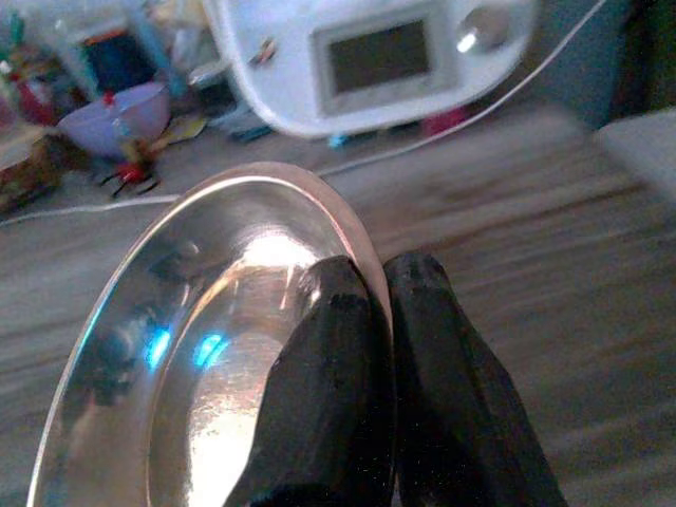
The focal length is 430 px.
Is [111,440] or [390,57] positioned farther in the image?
[390,57]

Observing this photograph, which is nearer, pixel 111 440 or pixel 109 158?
pixel 111 440

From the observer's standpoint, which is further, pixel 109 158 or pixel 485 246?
pixel 109 158

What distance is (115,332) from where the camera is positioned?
6.82 inches

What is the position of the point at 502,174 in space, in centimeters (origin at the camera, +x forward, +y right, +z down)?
(26.4, 10.0, -4.5)

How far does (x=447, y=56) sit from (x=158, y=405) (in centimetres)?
30.7

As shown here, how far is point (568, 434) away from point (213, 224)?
0.139 metres

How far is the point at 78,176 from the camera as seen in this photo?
0.500m

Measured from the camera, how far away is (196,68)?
532mm

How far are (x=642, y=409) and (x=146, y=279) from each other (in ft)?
0.596

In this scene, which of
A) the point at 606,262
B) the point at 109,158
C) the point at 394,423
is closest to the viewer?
the point at 394,423

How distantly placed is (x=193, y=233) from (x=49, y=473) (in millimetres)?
98

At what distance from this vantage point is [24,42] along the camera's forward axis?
546 mm

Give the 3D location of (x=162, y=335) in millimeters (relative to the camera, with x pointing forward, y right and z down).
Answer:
(173, -71, 35)

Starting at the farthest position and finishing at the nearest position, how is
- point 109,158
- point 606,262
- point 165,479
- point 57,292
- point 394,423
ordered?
point 109,158
point 57,292
point 606,262
point 165,479
point 394,423

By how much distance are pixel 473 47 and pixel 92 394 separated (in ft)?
1.083

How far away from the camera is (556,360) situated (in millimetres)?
155

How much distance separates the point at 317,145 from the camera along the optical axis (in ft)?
1.235

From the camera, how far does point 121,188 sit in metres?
0.440

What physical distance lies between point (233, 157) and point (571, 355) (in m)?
0.342

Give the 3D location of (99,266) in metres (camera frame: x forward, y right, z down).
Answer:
(0.319, -0.178, 0.014)

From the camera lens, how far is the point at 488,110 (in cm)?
33.2

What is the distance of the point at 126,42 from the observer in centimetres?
54.6
